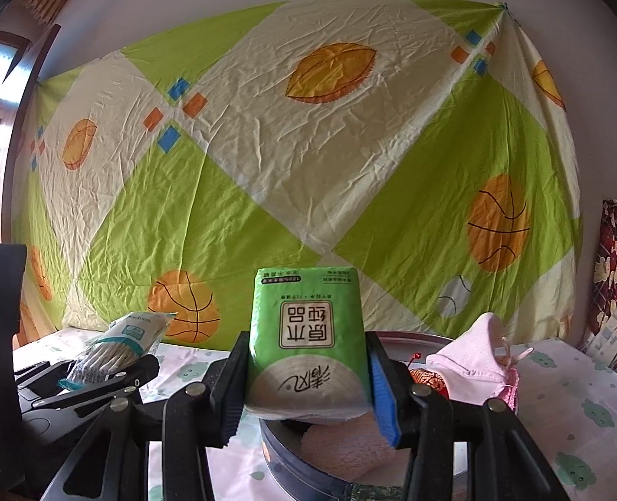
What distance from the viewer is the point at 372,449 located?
17.0cm

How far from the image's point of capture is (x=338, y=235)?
386mm

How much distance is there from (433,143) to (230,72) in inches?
13.81

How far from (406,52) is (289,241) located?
0.384 metres

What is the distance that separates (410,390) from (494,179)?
429 mm

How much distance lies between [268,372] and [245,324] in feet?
1.173

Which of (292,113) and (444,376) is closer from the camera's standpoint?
(444,376)

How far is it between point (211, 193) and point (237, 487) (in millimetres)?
384

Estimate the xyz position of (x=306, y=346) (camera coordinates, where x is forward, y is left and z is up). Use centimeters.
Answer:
(9.9, 0.1, -3.7)

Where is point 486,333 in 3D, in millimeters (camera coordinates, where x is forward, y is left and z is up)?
(199, -166, -74)

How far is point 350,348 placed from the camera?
0.098 meters

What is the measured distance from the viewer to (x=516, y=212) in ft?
1.162

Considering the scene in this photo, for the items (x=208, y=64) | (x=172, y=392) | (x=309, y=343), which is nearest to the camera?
(x=309, y=343)

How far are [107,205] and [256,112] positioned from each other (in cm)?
33.5

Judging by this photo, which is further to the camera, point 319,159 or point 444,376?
point 319,159

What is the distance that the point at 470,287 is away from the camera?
0.379 m

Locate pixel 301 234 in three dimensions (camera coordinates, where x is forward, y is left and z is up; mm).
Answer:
(387, 10, 23)

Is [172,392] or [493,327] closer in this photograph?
[493,327]

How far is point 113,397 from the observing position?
0.092m

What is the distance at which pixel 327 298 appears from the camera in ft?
0.372

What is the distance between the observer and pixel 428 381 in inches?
8.43

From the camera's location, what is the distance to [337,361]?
9.4 centimetres

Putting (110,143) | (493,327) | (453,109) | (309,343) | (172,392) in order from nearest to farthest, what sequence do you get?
(309,343) < (493,327) < (172,392) < (453,109) < (110,143)
